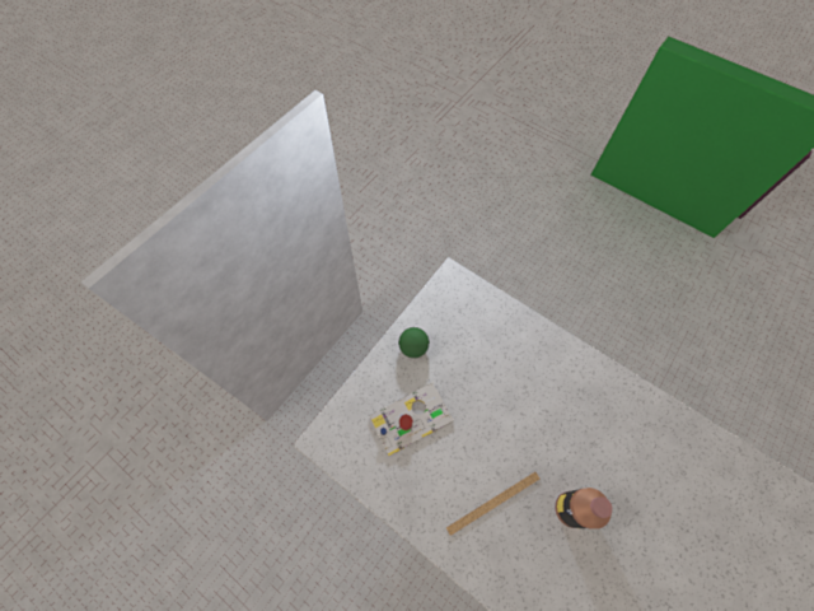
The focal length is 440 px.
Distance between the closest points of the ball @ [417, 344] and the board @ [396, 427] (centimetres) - 5.8cm
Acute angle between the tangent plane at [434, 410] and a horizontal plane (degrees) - 0 degrees
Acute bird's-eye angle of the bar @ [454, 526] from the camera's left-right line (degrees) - 29 degrees
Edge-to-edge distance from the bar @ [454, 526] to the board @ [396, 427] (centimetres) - 15.8cm
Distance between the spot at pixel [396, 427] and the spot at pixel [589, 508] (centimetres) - 36.8cm
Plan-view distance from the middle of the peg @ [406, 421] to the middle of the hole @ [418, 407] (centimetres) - 4.2cm
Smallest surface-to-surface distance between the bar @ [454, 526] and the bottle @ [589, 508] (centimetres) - 4.4cm
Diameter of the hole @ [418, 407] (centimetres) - 3.0cm
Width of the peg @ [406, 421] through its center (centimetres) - 2.8cm
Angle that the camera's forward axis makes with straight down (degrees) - 26 degrees
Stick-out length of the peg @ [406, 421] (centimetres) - 2.5cm
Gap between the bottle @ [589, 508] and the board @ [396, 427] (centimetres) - 23.7cm
